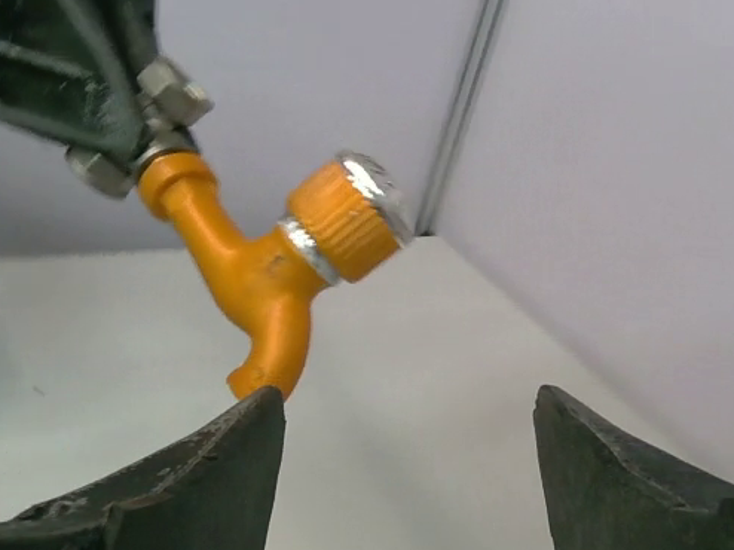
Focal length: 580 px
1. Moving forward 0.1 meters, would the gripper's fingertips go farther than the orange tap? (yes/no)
yes
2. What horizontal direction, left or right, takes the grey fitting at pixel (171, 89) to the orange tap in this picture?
right
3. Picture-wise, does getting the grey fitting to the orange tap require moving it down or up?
down
